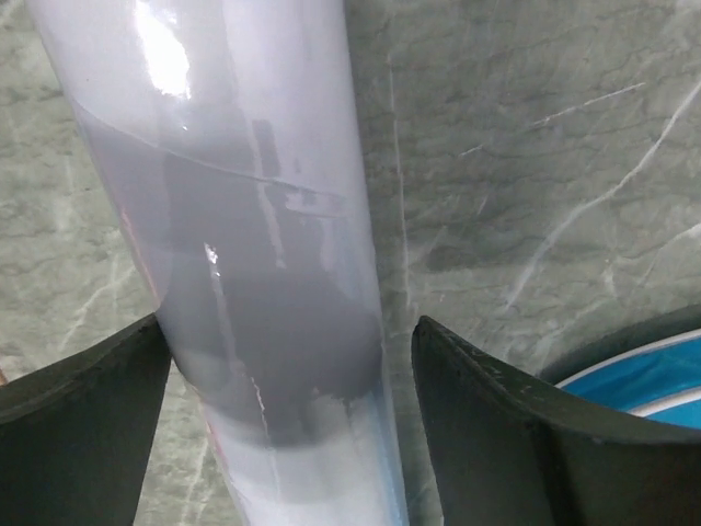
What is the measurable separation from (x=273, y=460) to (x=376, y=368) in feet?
0.126

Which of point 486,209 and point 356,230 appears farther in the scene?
point 486,209

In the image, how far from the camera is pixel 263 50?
3.32 inches

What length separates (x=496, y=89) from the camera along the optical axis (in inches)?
5.45

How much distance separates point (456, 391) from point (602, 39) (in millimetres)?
101

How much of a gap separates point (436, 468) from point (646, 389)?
0.269 feet

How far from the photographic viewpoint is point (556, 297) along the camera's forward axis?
0.172 meters

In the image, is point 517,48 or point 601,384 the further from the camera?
point 601,384

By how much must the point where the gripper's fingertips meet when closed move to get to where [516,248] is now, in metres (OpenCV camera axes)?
(0.074, -0.023, 0.015)

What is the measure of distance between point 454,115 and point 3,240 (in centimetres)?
17.4

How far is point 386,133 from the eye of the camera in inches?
5.75

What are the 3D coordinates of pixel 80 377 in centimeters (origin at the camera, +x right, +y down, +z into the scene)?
(-5.3, 2.2, 8.7)

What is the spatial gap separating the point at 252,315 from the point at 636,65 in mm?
122

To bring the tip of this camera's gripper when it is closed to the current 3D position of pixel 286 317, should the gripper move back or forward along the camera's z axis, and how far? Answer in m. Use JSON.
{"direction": "back", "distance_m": 0.040}

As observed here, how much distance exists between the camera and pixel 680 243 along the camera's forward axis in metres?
0.159

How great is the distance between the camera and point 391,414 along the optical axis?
0.147 m

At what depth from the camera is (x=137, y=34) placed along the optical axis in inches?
3.09

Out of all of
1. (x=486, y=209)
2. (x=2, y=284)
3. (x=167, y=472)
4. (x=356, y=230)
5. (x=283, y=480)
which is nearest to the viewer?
(x=356, y=230)

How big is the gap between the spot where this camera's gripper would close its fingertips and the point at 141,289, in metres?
0.074

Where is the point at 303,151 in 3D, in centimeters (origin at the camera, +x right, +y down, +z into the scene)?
(-1.0, -2.3, 9.6)

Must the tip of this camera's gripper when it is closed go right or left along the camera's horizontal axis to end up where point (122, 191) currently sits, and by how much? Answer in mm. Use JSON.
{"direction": "left", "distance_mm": 30}

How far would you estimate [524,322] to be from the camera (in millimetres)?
178

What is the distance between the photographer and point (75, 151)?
154 millimetres

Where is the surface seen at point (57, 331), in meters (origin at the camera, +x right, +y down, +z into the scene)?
(-0.129, 0.030, 0.197)

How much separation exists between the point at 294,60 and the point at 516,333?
13.4 cm

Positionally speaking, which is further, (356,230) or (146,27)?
(356,230)

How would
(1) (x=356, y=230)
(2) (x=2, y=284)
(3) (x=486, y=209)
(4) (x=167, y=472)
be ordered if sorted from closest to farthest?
1. (1) (x=356, y=230)
2. (3) (x=486, y=209)
3. (2) (x=2, y=284)
4. (4) (x=167, y=472)
